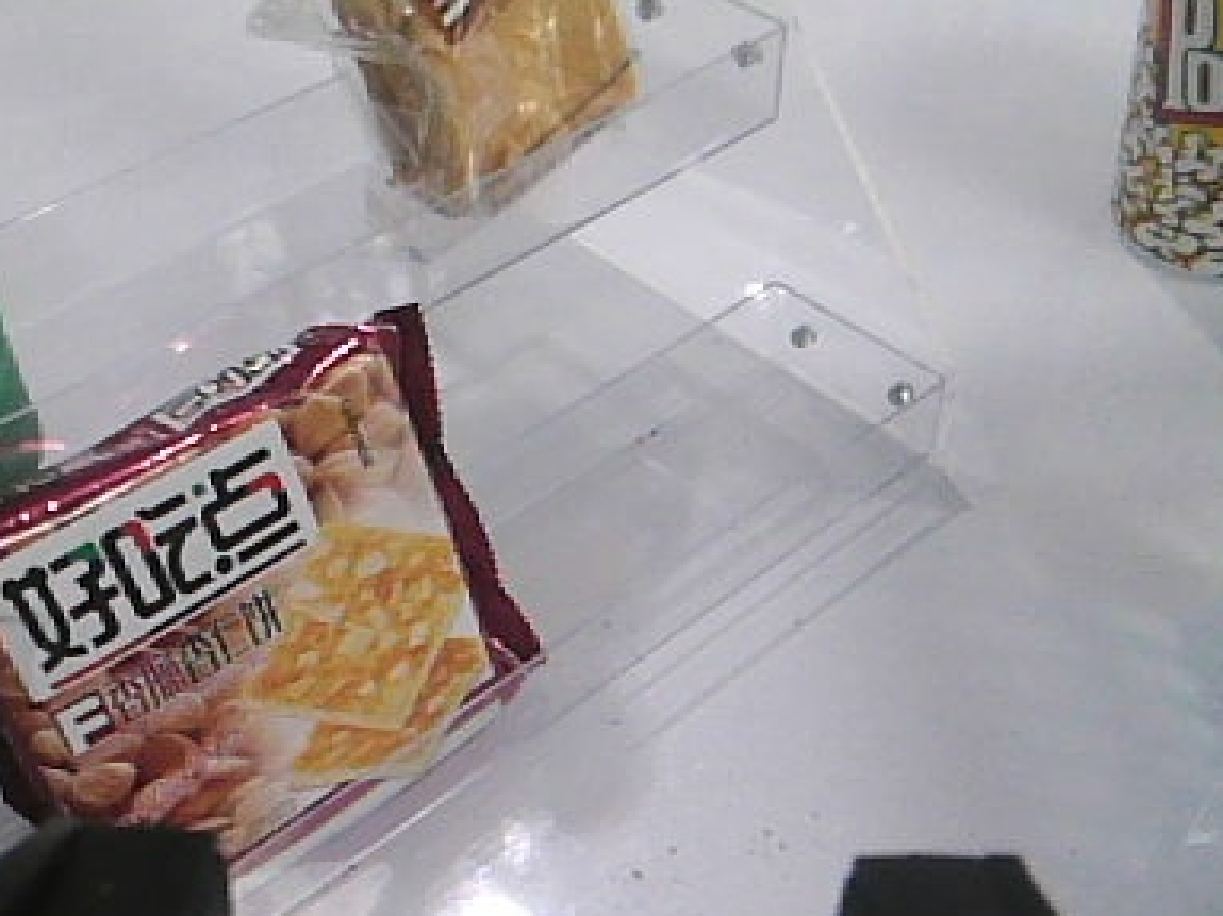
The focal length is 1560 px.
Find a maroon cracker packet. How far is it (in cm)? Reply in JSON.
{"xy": [234, 620], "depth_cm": 38.1}
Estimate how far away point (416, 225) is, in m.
0.438
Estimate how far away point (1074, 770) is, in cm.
44.3
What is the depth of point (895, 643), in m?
0.478
